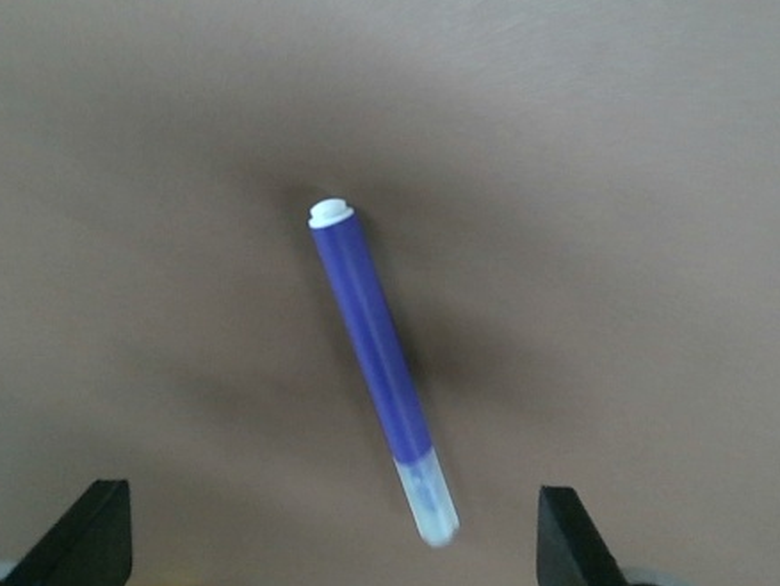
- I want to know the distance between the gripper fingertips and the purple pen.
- About 2.9 in
